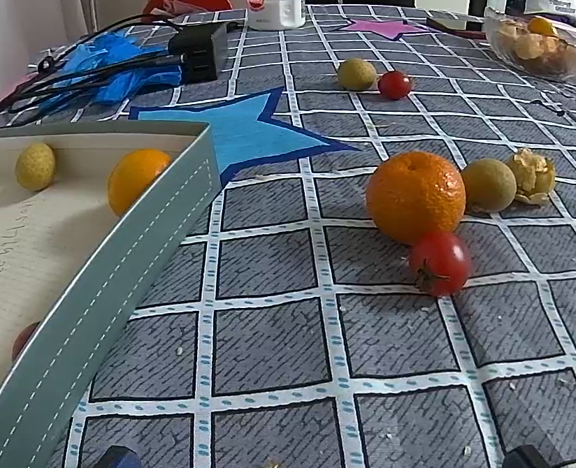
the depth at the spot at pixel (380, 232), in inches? 6.9 inches.
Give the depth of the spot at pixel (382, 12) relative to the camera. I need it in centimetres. 54.9 centimetres.
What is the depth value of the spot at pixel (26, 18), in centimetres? 109.0 centimetres.
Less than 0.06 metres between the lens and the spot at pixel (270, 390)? No.
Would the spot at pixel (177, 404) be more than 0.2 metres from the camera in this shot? No.
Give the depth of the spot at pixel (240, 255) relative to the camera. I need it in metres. 0.171 metres.
